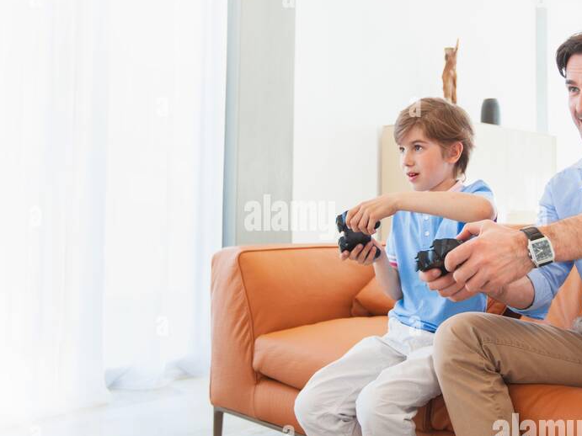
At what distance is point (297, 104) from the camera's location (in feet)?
12.0

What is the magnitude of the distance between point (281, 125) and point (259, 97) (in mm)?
190

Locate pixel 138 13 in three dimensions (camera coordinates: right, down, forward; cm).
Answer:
(-67, -90, 299)

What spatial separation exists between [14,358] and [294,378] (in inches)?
49.7

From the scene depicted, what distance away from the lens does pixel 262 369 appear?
6.46ft

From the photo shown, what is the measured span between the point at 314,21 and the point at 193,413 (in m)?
2.24

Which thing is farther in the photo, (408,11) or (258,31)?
(408,11)

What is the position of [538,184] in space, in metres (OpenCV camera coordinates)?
(1.75, -0.23, 4.76)

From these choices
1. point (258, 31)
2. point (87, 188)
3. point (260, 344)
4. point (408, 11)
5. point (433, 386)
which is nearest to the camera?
point (433, 386)

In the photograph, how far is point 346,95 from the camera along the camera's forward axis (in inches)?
155

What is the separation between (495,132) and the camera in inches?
171

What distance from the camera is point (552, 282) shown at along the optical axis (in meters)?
1.52

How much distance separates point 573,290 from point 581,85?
1.78 ft

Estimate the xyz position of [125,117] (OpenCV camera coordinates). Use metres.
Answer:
(-0.72, -0.44, 2.94)

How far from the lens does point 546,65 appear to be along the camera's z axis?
224 inches

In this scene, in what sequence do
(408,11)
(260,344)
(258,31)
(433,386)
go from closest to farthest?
(433,386) < (260,344) < (258,31) < (408,11)

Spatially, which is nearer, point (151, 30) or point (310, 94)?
point (151, 30)

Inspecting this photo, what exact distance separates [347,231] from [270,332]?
1.90 ft

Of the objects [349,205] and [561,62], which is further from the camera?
[349,205]

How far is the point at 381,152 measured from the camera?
4.10 m

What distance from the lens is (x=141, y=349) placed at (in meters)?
2.97

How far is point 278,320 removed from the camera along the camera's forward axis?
2069mm

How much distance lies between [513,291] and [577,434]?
0.33 m
